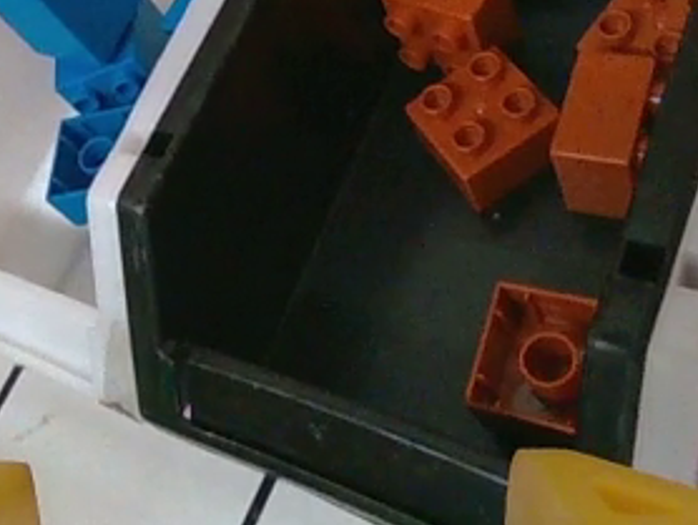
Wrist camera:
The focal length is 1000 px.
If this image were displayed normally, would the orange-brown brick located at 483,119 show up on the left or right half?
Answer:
right
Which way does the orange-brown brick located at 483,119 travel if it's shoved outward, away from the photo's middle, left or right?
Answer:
right
